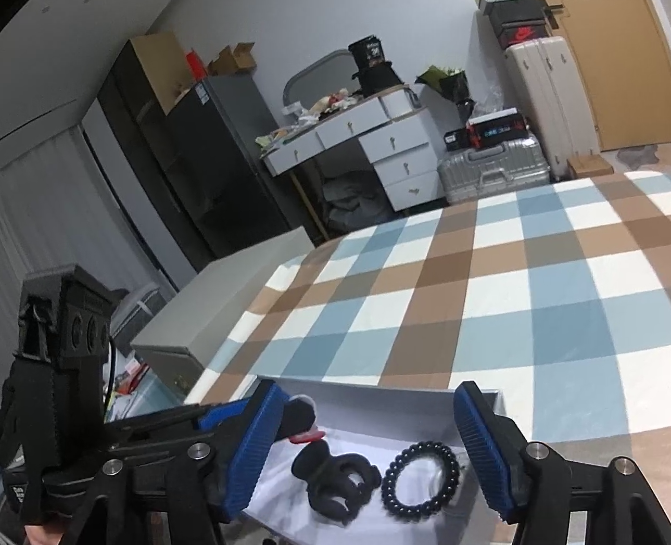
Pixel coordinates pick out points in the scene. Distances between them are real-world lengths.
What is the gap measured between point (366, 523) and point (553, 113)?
158.3 cm

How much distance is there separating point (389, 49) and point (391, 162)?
81.1 centimetres

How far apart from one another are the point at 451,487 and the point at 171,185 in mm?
2808

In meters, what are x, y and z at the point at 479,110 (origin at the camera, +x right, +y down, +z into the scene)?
(0.702, -0.849, 1.372)

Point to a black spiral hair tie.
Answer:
(421, 472)

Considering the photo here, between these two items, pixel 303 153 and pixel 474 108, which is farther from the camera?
pixel 303 153

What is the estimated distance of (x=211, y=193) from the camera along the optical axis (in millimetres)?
2180

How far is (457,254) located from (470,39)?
181.0cm

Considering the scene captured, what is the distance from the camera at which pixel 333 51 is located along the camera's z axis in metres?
1.746

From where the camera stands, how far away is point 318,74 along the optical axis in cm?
181.8

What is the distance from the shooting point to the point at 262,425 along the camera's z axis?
9.0cm

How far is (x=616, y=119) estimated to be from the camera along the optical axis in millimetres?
1226

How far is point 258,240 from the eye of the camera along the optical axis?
2.264 meters

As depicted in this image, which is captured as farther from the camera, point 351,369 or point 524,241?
point 524,241

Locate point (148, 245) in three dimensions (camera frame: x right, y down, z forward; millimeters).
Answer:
(-1937, -311, 2901)

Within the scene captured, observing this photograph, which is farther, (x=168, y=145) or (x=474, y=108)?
(x=168, y=145)

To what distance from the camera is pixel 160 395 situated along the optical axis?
777 mm

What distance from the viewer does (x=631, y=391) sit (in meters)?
0.124
